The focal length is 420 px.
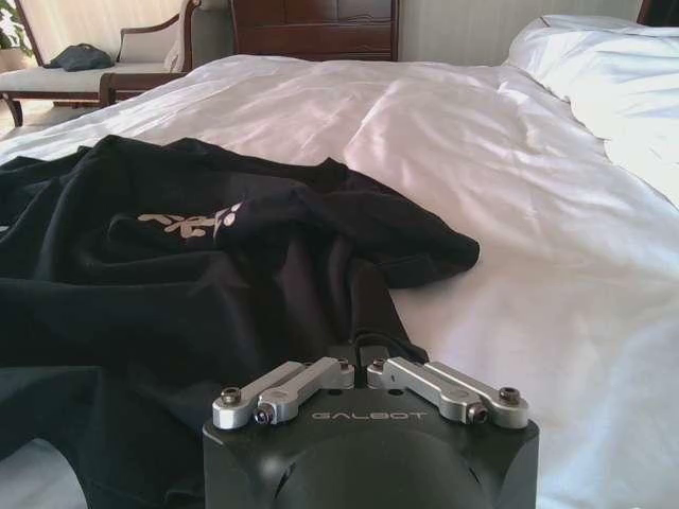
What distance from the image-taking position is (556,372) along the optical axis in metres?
0.254

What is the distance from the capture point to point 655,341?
26.9 cm

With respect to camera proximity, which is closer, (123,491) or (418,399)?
(418,399)

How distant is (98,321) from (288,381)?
196 millimetres

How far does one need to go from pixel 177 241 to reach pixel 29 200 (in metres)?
0.215

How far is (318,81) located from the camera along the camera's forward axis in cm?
106.7

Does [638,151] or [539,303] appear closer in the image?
[539,303]

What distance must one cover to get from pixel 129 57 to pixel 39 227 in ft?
11.674

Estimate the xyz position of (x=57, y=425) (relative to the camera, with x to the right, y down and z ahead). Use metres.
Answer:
(-0.147, 0.089, 0.220)

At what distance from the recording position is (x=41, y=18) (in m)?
3.393

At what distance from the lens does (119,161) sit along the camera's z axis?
1.819ft

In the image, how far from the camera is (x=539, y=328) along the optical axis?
11.30 inches

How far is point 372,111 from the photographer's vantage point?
0.781m

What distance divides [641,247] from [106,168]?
23.85 inches

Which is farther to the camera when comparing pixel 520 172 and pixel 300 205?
pixel 520 172

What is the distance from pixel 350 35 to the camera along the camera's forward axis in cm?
262.6

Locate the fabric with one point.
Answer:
(213, 276)

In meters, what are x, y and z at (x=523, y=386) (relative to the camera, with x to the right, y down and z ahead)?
(0.113, 0.077, 0.248)
